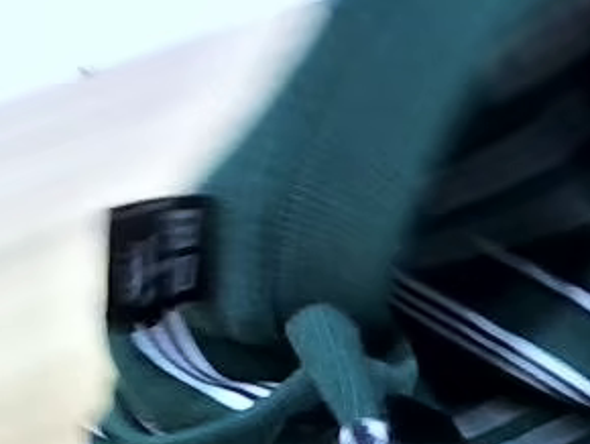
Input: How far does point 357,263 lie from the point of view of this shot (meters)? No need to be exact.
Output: Approximately 0.10 m.
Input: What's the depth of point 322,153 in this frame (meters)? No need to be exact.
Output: Approximately 0.09 m.
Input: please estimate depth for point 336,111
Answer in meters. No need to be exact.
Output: Approximately 0.09 m.
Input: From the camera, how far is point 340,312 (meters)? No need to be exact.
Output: Approximately 0.10 m.
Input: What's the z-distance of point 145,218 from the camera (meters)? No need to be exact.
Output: Approximately 0.10 m.
